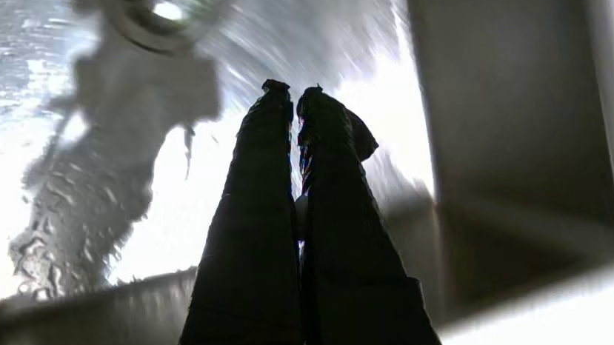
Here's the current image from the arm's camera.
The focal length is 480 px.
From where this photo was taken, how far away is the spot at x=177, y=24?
17.6in from the camera.
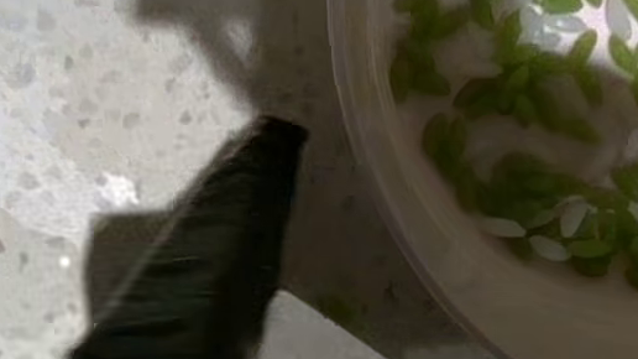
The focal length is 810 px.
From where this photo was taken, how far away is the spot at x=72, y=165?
6.3in from the camera.
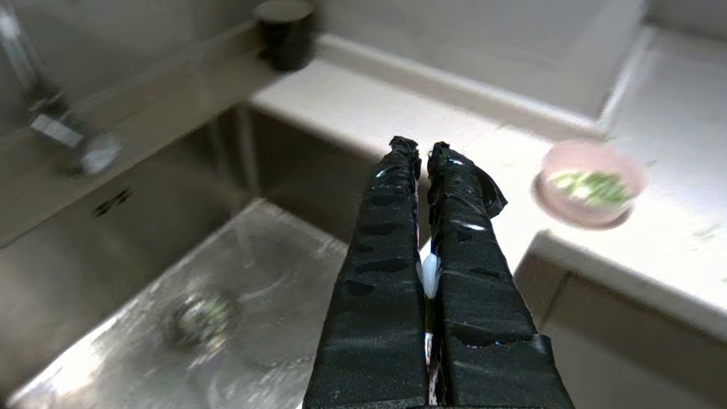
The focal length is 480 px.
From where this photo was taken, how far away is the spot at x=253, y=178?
33.9in from the camera.
